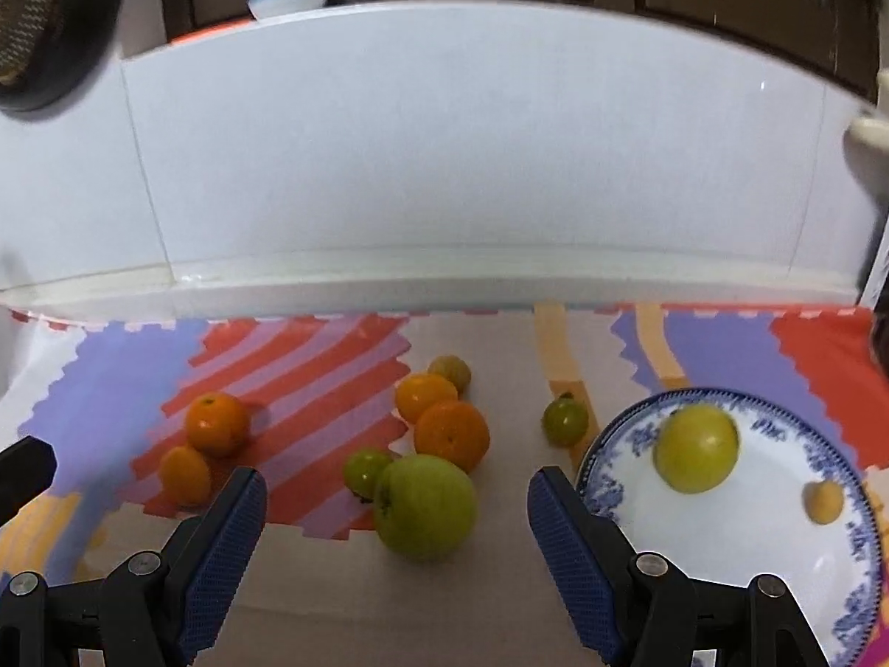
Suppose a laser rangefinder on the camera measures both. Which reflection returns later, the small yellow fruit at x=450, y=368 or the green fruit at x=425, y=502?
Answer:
the small yellow fruit
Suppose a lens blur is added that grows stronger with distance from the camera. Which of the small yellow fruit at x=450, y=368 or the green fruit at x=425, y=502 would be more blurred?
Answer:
the small yellow fruit
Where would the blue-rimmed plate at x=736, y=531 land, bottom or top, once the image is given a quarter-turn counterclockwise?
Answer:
top
